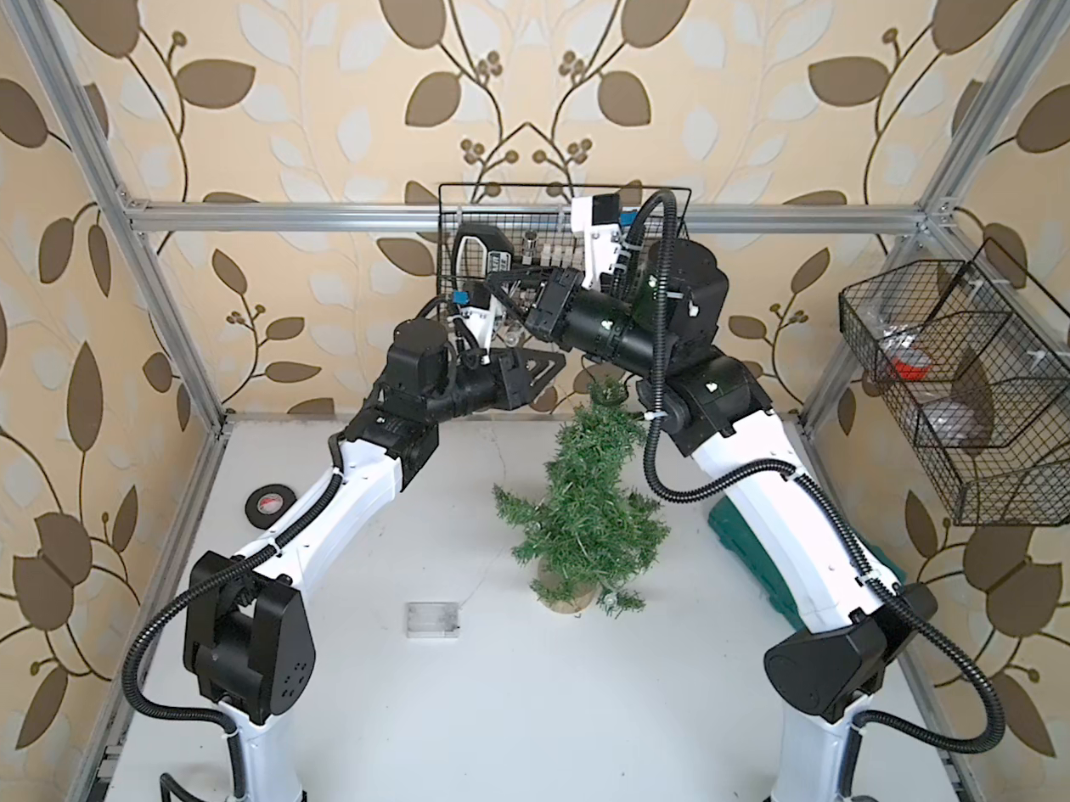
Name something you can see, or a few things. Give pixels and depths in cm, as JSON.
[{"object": "aluminium frame post", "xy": [194, 396], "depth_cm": 120.2}]
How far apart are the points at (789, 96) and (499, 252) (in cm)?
43.0
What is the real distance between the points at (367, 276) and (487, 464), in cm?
38.3
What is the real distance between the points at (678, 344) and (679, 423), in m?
0.065
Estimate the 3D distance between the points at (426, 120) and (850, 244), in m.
0.685
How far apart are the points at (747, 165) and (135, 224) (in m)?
0.902
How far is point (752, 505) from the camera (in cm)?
52.4
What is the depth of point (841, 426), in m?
1.195
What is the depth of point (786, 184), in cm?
91.7
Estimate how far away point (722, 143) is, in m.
0.871
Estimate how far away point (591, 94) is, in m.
0.822
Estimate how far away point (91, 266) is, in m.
0.900
